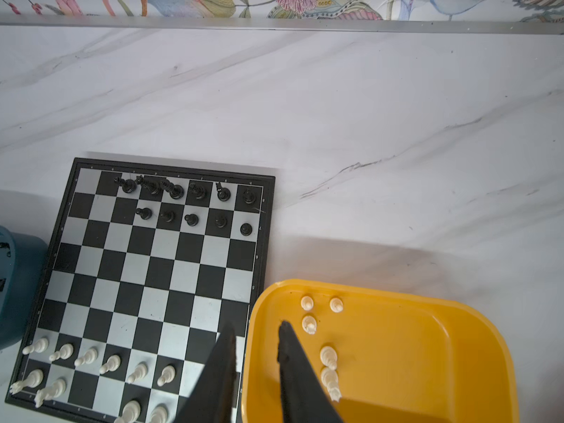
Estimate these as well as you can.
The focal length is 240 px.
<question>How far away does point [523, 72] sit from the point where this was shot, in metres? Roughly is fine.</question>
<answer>Looks like 0.37 m.</answer>
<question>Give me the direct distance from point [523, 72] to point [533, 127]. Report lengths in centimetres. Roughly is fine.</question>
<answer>~8 cm</answer>
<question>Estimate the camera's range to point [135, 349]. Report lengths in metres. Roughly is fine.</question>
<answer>Approximately 0.29 m.</answer>
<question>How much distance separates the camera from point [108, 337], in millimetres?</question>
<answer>The depth is 288 mm.</answer>
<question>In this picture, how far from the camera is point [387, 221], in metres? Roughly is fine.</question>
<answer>The camera is 0.34 m from point [387, 221].</answer>
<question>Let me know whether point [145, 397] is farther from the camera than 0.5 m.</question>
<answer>No.</answer>
